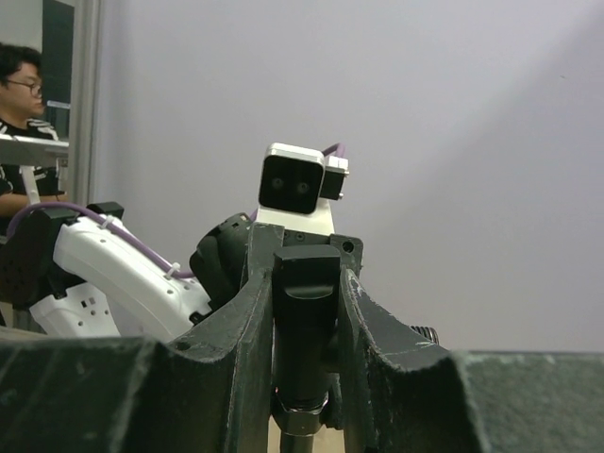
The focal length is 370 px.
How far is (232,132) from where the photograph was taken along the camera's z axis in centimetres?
64.0

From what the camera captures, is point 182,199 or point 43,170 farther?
point 43,170

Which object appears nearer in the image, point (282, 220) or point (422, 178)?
point (282, 220)

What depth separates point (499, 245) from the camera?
67.0 centimetres

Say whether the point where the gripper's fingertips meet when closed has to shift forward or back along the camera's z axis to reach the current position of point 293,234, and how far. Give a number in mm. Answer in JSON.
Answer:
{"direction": "forward", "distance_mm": 100}

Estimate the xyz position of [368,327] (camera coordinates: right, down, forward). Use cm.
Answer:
(1.4, 2.2, 8.6)

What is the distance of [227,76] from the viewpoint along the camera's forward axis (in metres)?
0.622

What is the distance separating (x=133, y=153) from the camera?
0.653 m

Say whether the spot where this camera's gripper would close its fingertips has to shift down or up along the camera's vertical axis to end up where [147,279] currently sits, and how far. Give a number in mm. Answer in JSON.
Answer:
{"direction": "down", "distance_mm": 28}

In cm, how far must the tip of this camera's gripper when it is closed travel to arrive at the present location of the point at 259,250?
8.3

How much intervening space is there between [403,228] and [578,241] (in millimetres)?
319

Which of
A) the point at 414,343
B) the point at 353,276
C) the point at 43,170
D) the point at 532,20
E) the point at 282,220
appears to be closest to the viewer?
the point at 414,343

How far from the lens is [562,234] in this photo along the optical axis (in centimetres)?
66.1

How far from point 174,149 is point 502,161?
572mm

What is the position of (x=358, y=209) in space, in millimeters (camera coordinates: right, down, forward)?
(87, -41, 664)

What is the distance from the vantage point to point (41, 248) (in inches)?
14.68

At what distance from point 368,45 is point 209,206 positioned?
1.266 feet

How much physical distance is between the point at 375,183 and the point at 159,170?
382mm

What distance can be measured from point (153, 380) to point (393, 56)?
667 millimetres

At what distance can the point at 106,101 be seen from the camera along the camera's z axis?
0.635 metres

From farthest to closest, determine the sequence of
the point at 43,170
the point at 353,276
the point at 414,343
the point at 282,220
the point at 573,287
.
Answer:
the point at 43,170
the point at 573,287
the point at 282,220
the point at 353,276
the point at 414,343

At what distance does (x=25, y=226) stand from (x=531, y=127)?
733 millimetres

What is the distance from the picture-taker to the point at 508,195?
649mm

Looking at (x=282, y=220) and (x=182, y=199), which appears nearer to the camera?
(x=282, y=220)

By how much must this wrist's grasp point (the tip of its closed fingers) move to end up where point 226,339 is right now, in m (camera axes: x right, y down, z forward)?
(-0.016, 0.005, -0.070)

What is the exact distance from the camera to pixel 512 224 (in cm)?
66.0

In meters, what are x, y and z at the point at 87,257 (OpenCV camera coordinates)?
(-0.225, 0.025, 0.372)
